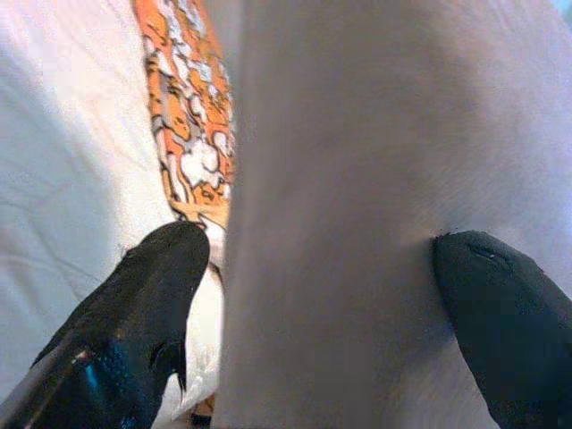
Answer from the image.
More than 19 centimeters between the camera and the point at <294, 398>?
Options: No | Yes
No
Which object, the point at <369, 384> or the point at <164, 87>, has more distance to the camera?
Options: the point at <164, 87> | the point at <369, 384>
the point at <164, 87>
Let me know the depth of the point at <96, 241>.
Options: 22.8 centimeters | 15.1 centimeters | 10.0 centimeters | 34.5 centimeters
34.5 centimeters
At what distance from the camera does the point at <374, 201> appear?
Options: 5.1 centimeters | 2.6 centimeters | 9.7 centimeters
9.7 centimeters
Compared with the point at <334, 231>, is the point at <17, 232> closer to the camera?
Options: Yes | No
No
